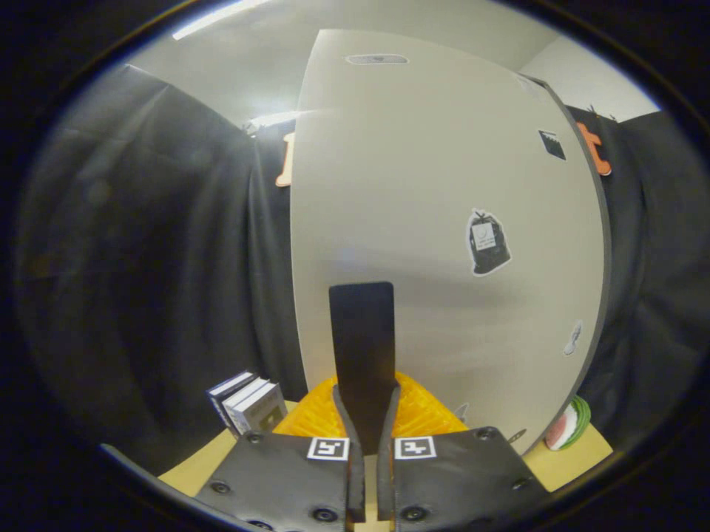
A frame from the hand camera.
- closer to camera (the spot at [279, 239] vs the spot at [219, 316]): The spot at [219, 316]
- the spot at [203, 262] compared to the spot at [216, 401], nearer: The spot at [216, 401]
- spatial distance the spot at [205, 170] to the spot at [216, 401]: 0.824 meters
